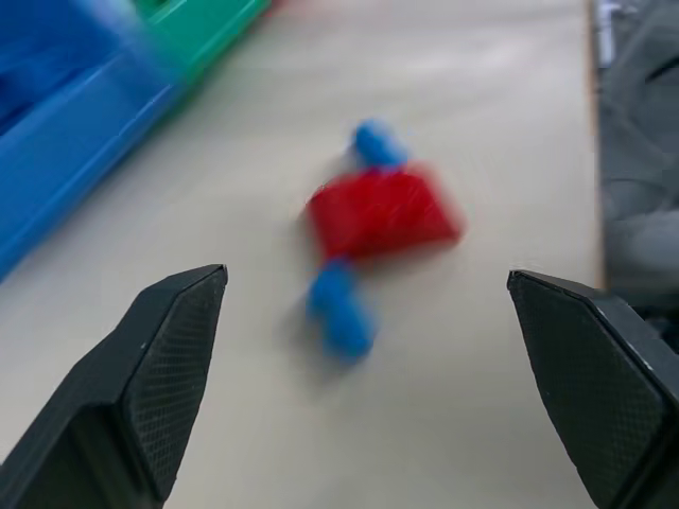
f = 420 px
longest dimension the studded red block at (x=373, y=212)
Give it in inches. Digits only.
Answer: 2.1
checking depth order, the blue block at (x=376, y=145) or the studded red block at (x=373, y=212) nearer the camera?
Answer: studded red block
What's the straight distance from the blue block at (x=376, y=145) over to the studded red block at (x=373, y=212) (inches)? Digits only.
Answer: 1.8
